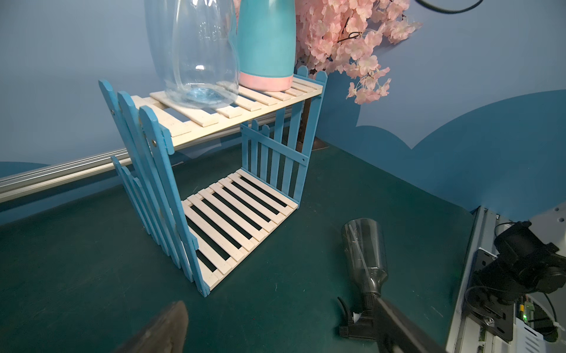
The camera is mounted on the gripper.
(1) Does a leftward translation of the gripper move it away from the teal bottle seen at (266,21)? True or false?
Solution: False
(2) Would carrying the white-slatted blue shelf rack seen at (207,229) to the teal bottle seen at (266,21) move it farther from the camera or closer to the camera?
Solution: closer
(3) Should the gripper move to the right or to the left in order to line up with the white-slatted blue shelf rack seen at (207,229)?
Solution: left
